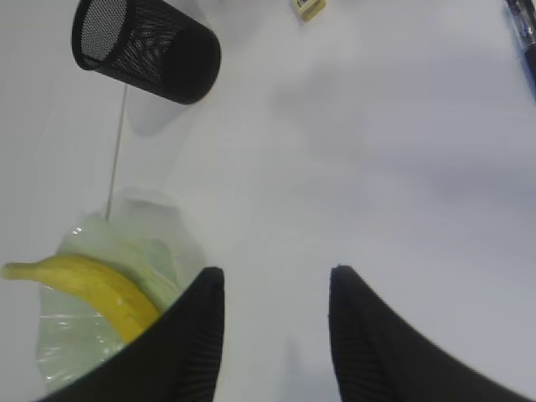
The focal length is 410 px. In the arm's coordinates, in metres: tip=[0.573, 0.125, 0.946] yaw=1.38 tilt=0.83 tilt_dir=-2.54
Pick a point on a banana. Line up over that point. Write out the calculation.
Banana: at (85, 289)
Spot straight below the gripper: (446, 279)
Offset right in the image ≈ -0.323 m
Offset up in the image ≈ -0.020 m
Image right, in the arm's axes = (cos(yaw), sin(yaw)) = (cos(1.38), sin(1.38)) = (0.190, 0.982)
Image up, in the arm's axes = (-sin(yaw), cos(yaw)) = (-0.982, 0.190)
Move = offset right * image right + offset up * image up = -0.323 * (0.190, 0.982) + (-0.020) * (-0.982, 0.190) = (-0.042, -0.321) m
Target = tip + move = (0.573, 0.125) + (-0.042, -0.321) = (0.531, -0.196) m
Distance to move = sqrt((-0.042)^2 + (-0.321)^2) = 0.324 m
Lined up before moving (within 0.02 m)? 0.324 >= 0.02, so no
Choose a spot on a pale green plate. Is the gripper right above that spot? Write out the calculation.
Pale green plate: at (159, 244)
Spot straight below the gripper: (446, 279)
Offset right in the image ≈ -0.270 m
Offset up in the image ≈ 0.024 m
Image right, in the arm's axes = (cos(yaw), sin(yaw)) = (cos(1.38), sin(1.38)) = (0.190, 0.982)
Image up, in the arm's axes = (-sin(yaw), cos(yaw)) = (-0.982, 0.190)
Move = offset right * image right + offset up * image up = -0.270 * (0.190, 0.982) + 0.024 * (-0.982, 0.190) = (-0.075, -0.261) m
Target = tip + move = (0.573, 0.125) + (-0.075, -0.261) = (0.498, -0.136) m
Distance to move = sqrt((-0.075)^2 + (-0.261)^2) = 0.272 m
Lined up (within 0.02 m)? 0.272 >= 0.02, so no
